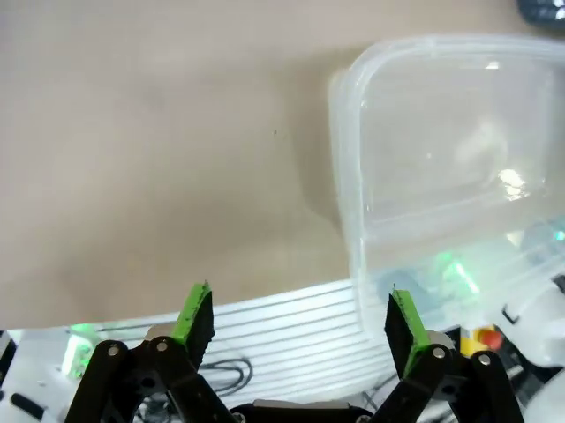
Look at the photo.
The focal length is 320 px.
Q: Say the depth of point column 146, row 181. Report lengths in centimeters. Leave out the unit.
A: 24.3
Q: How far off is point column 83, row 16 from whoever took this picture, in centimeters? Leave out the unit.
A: 17.6
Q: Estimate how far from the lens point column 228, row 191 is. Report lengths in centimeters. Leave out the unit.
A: 25.9
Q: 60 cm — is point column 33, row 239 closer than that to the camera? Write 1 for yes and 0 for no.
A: 1
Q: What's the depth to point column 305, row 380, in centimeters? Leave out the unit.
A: 61.9
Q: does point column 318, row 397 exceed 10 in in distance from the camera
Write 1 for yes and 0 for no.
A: 1
